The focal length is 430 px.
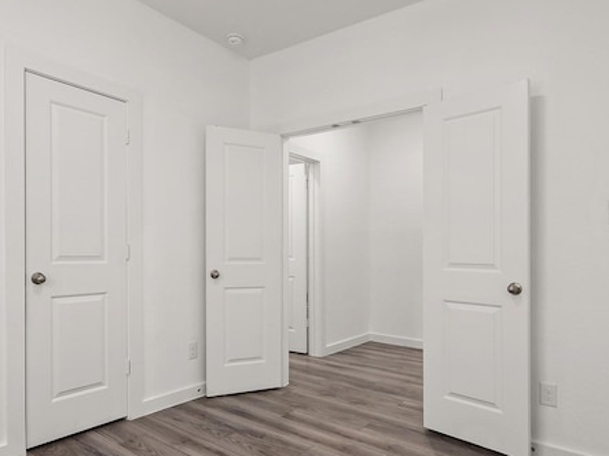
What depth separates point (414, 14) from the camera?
3077 millimetres

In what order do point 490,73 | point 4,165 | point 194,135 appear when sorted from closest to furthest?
point 4,165, point 490,73, point 194,135

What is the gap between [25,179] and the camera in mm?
2382

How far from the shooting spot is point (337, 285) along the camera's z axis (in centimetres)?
485

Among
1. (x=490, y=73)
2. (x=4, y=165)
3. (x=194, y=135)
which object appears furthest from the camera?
(x=194, y=135)

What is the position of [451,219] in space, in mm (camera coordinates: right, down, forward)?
(889, -48, 2689)

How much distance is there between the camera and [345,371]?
4.03 meters

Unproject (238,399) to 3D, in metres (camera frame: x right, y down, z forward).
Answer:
(-0.51, 1.33, 3.27)

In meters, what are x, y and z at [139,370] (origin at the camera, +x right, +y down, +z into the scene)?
(-1.14, 0.98, 2.89)

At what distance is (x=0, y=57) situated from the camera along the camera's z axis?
2.32 metres

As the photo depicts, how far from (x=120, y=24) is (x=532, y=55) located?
101 inches

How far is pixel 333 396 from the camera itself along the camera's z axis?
3324mm

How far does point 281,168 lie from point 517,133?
6.05ft

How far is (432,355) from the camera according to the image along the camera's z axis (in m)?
2.74

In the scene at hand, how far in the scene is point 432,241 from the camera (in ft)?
9.06

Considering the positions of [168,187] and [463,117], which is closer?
[463,117]

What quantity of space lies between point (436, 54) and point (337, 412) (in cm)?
251

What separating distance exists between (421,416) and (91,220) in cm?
253

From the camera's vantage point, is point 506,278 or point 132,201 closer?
point 506,278

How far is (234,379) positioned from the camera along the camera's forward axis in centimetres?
337

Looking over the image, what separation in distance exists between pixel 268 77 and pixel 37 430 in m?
3.12

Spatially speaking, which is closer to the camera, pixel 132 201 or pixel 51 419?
pixel 51 419

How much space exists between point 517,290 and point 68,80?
2.85 m
